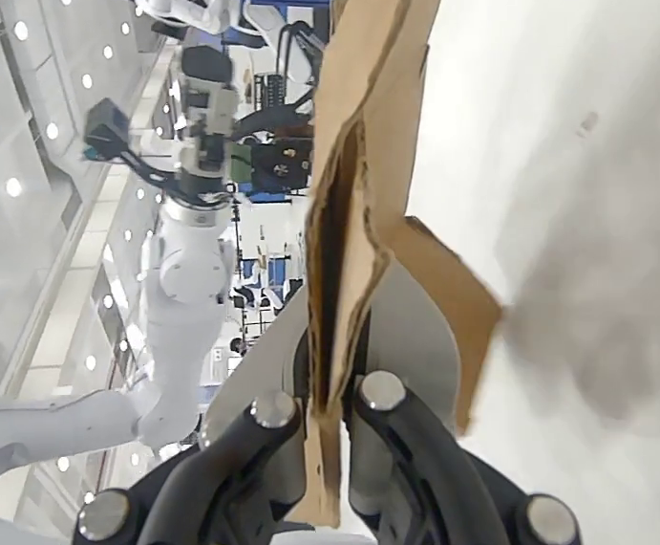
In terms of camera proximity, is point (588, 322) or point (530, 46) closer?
point (588, 322)

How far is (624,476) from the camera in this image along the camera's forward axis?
0.573 feet

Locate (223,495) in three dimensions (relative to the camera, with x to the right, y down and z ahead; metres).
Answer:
(-0.017, 0.037, 0.075)

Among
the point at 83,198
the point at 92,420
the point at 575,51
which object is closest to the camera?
the point at 575,51

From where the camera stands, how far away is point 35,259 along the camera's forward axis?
5.54 meters

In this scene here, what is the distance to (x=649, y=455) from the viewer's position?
0.539 feet

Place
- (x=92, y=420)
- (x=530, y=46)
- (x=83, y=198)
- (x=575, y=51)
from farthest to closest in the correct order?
(x=83, y=198), (x=92, y=420), (x=530, y=46), (x=575, y=51)

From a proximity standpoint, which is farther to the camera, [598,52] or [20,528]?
[20,528]

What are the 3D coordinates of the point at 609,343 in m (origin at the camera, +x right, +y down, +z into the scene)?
(0.111, 0.028, 0.183)

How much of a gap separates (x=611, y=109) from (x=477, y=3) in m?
0.14

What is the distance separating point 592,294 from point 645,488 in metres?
0.07

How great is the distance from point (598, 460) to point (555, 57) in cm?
17.6

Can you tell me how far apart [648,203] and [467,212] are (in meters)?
0.13

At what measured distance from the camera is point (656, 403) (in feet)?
0.53

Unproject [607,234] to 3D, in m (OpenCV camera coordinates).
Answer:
(0.110, -0.015, 0.184)

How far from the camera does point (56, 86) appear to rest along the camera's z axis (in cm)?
578.3

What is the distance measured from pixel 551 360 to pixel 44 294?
6.41 meters

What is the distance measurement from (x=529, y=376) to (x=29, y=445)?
604 mm

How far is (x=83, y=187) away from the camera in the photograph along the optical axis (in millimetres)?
6310

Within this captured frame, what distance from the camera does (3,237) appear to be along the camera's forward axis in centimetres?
504.0

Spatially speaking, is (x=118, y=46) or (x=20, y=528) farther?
(x=118, y=46)

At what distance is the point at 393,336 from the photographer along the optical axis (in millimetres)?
107

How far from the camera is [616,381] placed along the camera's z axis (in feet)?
0.59
